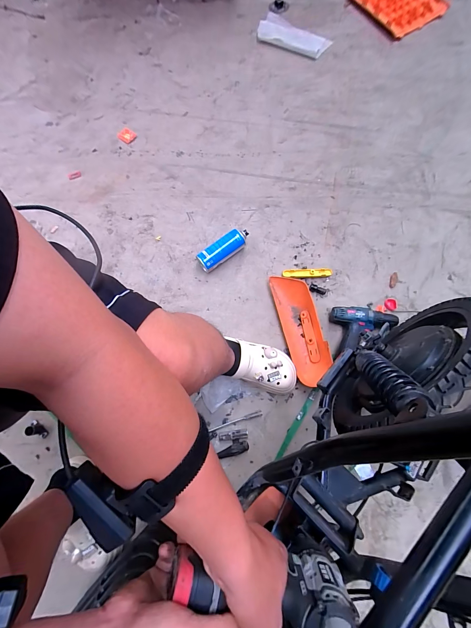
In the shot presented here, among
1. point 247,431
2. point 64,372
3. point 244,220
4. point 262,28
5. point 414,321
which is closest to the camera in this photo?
point 64,372

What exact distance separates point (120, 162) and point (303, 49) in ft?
2.897

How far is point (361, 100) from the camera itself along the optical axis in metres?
1.035

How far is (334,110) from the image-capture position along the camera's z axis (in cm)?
106.0

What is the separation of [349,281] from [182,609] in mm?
823

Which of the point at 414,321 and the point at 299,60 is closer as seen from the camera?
the point at 414,321

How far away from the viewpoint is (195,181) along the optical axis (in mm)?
930

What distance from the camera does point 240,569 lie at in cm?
22.7

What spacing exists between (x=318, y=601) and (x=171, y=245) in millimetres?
867

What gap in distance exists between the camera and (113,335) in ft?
0.610

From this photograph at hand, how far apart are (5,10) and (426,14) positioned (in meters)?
1.866

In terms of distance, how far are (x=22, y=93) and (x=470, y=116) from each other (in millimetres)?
1803

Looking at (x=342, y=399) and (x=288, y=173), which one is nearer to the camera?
(x=342, y=399)

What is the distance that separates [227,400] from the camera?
0.760m

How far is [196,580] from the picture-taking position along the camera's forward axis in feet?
0.865

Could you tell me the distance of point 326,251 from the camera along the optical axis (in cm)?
87.3

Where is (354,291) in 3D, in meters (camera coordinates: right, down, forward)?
(0.378, -0.070, 0.835)

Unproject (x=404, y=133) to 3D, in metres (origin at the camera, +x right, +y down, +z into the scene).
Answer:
(0.647, -0.688, 1.007)

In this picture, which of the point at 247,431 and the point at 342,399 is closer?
the point at 342,399

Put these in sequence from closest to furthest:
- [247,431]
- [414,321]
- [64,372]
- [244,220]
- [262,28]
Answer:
1. [64,372]
2. [414,321]
3. [247,431]
4. [244,220]
5. [262,28]

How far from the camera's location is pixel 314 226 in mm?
905

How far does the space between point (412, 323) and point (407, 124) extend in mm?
870

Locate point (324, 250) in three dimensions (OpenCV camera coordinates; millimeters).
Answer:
(296, -210, 875)
